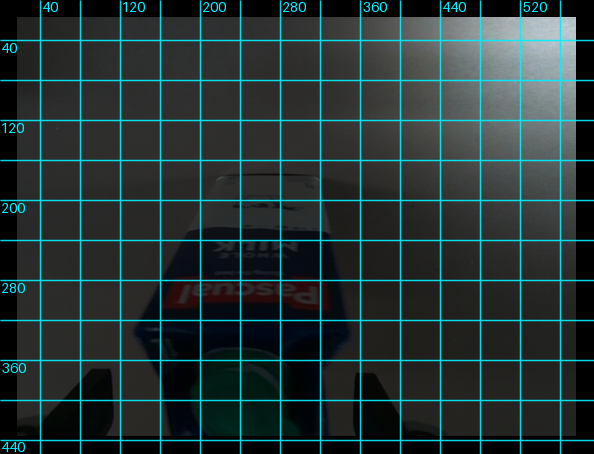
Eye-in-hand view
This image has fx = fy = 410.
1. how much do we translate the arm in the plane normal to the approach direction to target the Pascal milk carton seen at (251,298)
You'd go 0.8cm right and 4.4cm up.
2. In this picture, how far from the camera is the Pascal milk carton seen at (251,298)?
Its depth is about 14.0cm.
